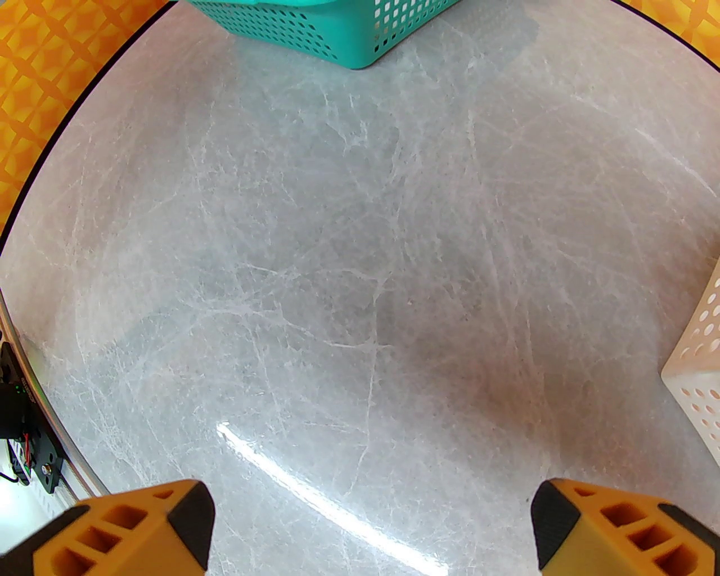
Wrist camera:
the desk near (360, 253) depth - 0.222 m.
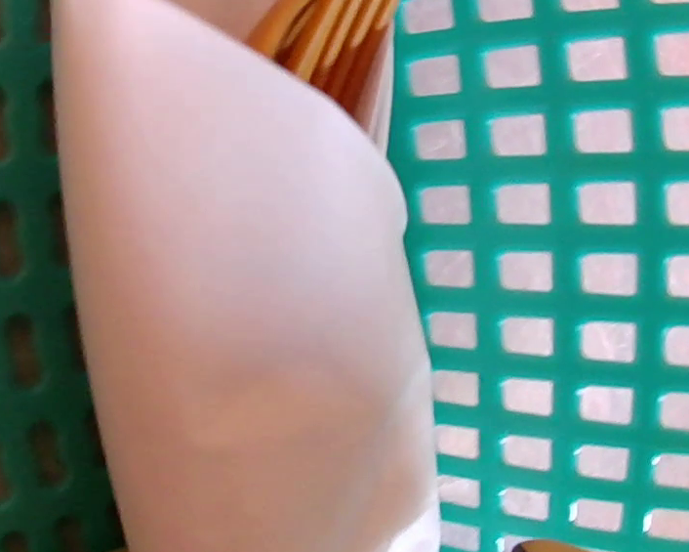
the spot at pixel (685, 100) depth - 0.093 m.
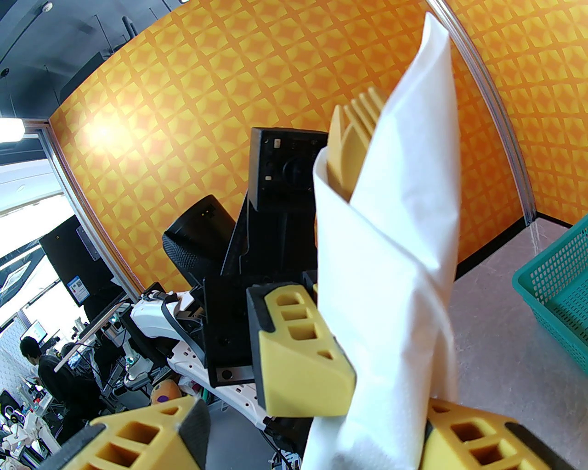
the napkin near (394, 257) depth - 0.068 m.
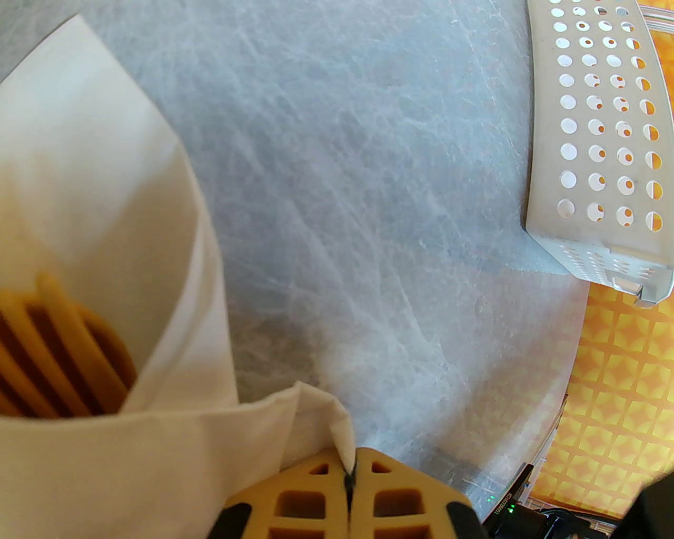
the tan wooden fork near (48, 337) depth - 0.039 m.
